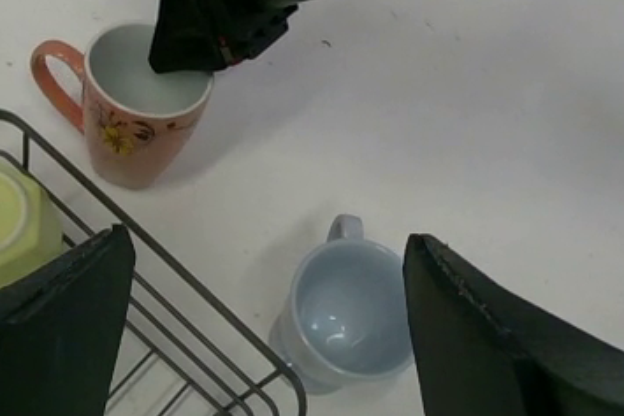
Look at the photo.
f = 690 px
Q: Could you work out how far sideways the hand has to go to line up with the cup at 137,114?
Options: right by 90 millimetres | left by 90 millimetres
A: left by 90 millimetres
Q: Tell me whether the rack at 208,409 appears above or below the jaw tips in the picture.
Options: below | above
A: below
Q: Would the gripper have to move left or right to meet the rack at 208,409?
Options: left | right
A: left
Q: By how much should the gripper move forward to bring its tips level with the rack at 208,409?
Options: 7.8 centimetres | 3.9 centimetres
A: 7.8 centimetres
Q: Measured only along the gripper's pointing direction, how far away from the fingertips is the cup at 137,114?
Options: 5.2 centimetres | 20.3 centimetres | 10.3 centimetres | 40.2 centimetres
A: 20.3 centimetres
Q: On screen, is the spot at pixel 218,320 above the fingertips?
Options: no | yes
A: no
